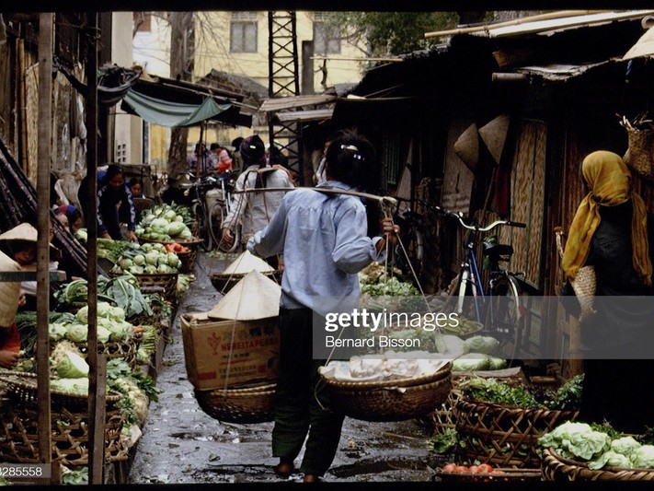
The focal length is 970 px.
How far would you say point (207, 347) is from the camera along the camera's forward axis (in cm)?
646

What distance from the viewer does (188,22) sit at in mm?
35496

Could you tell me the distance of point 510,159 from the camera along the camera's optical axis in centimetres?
1145

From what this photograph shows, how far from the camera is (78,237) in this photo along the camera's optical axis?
12528mm

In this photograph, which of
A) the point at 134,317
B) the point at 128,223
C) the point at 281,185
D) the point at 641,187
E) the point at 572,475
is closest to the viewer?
the point at 572,475

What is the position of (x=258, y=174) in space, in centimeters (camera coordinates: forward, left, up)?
(1174, 83, 86)

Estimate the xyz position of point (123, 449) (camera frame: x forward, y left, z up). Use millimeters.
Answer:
(6136, 1289, -1289)

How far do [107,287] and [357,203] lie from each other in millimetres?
3633

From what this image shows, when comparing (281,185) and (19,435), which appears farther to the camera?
(281,185)

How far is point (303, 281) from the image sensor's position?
21.1 ft

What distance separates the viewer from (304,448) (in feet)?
25.5

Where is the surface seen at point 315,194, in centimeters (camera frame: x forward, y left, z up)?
(651, 7, 34)

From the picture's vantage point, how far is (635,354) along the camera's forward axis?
6.26 metres

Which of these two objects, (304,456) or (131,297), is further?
(131,297)

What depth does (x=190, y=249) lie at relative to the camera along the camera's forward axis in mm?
16260

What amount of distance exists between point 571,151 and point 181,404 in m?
4.34

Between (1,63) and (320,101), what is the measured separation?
29.4 ft

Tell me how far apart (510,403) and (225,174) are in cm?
1865

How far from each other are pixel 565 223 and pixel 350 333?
363cm

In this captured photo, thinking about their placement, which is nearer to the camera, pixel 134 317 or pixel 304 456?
pixel 304 456

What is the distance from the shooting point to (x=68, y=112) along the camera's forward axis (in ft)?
54.5

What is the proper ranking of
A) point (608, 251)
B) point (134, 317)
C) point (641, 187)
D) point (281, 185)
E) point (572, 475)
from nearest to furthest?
point (572, 475), point (608, 251), point (641, 187), point (134, 317), point (281, 185)

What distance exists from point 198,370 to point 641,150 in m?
3.28
